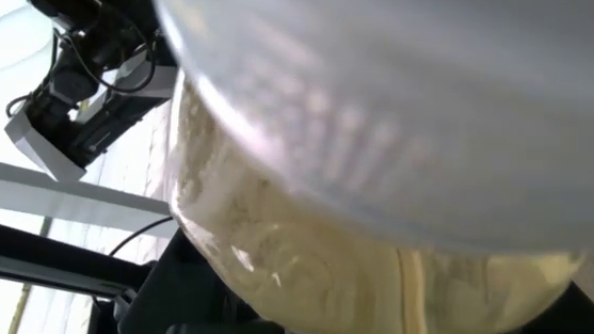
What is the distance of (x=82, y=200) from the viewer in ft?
5.477

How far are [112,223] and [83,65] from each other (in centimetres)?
157.6

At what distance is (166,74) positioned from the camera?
490 mm

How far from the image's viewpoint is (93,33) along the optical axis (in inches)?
18.27

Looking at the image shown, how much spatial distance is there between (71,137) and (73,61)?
0.392 feet

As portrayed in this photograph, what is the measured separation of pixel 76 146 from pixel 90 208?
4.569 ft

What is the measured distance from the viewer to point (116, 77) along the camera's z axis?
0.488 m

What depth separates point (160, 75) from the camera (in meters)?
0.488

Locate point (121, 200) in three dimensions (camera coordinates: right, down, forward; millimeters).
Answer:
(-894, 169, 1786)

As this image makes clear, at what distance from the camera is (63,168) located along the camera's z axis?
530 millimetres

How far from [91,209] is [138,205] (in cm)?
21.3

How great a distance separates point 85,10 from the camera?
1.475 feet

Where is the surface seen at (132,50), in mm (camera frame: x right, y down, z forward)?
(-224, -159, 482)

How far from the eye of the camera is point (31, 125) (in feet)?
1.668
